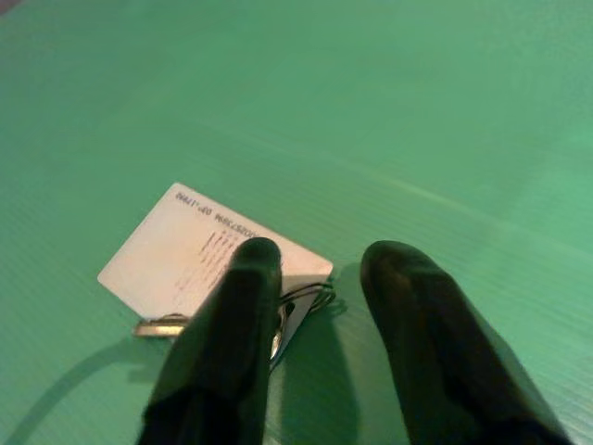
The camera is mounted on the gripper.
**Question:** I need to know which of the spot at pixel (465, 211) and the spot at pixel (573, 420) is farther from the camera.
**Answer:** spot at pixel (465, 211)

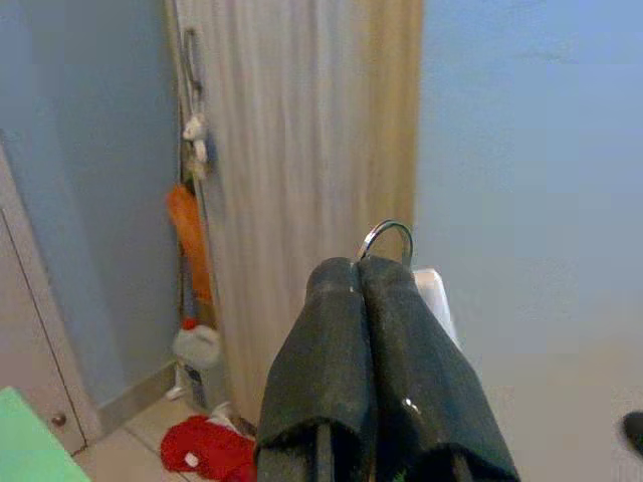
**Question:** I need to know which of the ribbed wooden panel at (300, 151) and the spot at pixel (354, 39) is farther from the camera.
**Answer:** ribbed wooden panel at (300, 151)

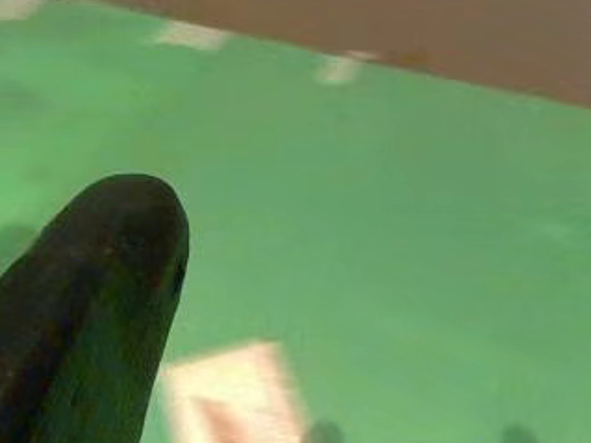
**Question:** I need to know which of the spot at pixel (17, 139) and the spot at pixel (454, 343) is farther from the camera.
**Answer:** spot at pixel (17, 139)

